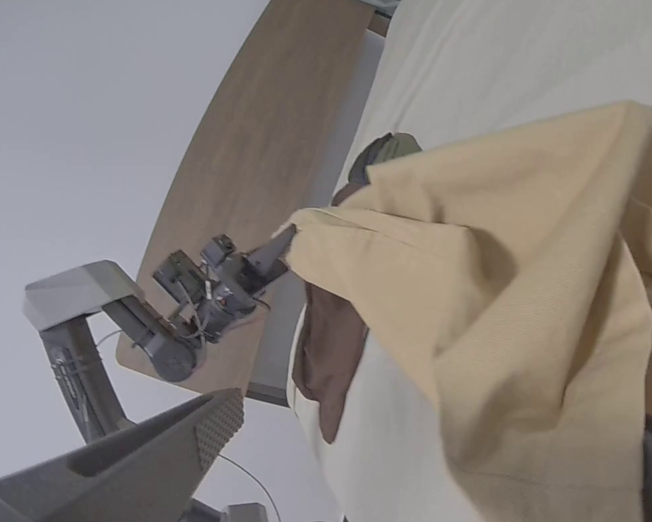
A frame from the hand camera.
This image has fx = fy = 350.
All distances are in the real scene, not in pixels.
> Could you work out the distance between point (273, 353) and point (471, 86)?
35.0 inches
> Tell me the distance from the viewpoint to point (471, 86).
14.7 inches
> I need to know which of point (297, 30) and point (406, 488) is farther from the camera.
Point (297, 30)
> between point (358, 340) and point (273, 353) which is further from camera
Point (273, 353)
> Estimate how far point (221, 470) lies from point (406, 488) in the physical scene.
36.3 inches
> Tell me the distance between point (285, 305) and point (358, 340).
22.7 inches
